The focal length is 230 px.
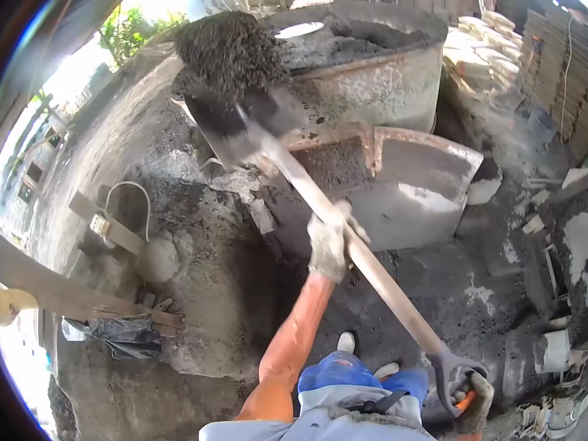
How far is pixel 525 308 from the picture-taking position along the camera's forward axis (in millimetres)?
826

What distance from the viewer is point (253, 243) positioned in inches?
50.93

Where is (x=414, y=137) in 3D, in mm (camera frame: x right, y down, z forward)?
(406, -292, 658)

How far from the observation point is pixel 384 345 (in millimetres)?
1127

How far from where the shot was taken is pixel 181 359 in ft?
2.504

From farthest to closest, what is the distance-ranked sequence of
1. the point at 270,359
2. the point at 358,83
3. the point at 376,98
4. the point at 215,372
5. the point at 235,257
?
1. the point at 235,257
2. the point at 215,372
3. the point at 376,98
4. the point at 358,83
5. the point at 270,359

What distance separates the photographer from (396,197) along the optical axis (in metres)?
1.008

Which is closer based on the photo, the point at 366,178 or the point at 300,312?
the point at 300,312

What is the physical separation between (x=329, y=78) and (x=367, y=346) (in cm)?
136.1

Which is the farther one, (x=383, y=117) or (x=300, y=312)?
(x=383, y=117)

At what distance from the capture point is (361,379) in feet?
1.740

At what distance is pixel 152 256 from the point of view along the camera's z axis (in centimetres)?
86.1

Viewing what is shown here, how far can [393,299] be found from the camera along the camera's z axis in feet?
1.103

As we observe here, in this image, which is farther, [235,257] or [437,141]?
[235,257]

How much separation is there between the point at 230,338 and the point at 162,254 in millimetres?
494

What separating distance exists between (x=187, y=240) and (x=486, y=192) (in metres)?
1.619

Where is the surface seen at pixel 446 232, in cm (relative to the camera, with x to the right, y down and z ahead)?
(95.2, 7.5, 118.6)

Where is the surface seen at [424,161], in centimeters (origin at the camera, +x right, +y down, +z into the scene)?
(49.8, -23.1, 74.7)

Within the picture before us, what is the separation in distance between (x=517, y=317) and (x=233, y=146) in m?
1.873

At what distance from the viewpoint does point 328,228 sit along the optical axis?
0.368m

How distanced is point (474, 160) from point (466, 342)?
1155 mm

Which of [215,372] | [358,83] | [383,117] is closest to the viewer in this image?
[358,83]

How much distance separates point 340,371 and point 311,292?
0.434 metres
